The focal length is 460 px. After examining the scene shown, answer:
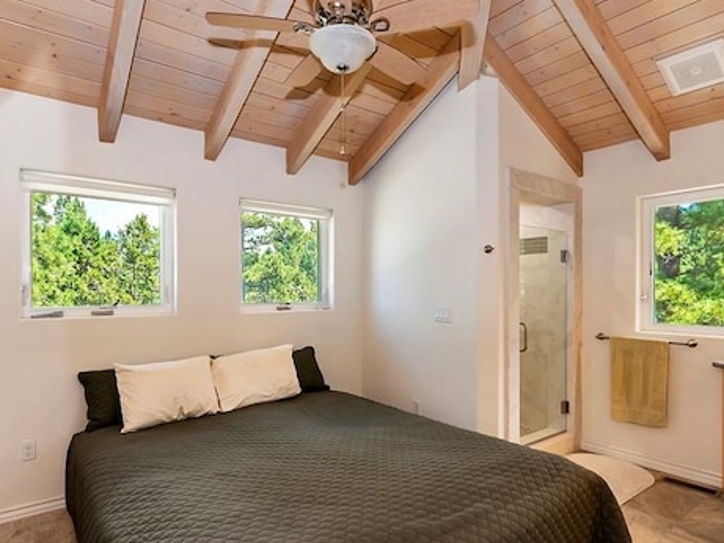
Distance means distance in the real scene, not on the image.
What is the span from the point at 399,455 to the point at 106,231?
2301mm

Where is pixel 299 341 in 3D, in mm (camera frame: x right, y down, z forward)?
(-500, 562, 3677)

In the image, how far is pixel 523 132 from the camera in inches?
129

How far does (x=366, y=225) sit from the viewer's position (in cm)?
403

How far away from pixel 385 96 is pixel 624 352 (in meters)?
2.54

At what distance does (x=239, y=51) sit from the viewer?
2702mm

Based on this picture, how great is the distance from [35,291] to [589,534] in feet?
10.3

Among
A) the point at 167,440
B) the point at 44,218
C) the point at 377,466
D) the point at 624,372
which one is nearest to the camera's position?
the point at 377,466

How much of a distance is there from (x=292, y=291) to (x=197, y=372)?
1169 mm

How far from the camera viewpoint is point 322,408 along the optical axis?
2.91 metres

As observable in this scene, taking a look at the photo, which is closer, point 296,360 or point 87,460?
point 87,460

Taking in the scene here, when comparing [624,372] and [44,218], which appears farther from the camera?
[624,372]

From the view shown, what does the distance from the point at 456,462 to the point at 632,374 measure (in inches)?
81.7

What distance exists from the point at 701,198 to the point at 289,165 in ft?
9.64

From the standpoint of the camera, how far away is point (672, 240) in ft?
11.0

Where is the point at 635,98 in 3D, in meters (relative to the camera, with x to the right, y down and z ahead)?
(1.69, -1.07, 2.93)

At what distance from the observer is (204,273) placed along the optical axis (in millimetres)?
3256

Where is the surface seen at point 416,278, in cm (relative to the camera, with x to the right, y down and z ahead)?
(41, 6, 346)

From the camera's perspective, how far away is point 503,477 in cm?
183

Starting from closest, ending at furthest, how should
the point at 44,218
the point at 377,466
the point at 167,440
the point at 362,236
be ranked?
the point at 377,466 → the point at 167,440 → the point at 44,218 → the point at 362,236

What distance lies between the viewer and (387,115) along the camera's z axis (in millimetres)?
3551

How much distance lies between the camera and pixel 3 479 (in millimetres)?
2514

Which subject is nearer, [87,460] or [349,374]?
[87,460]
